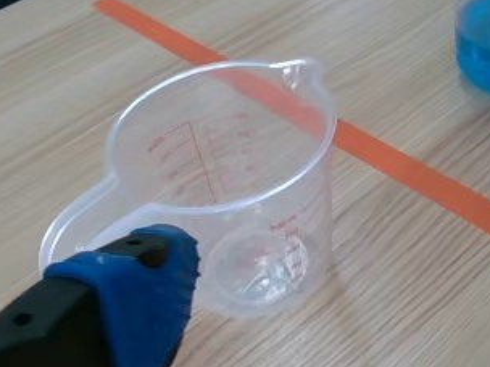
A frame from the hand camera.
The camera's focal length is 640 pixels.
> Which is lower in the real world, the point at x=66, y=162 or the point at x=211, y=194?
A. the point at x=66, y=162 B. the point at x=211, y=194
A
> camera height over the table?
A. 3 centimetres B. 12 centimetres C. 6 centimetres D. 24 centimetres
D
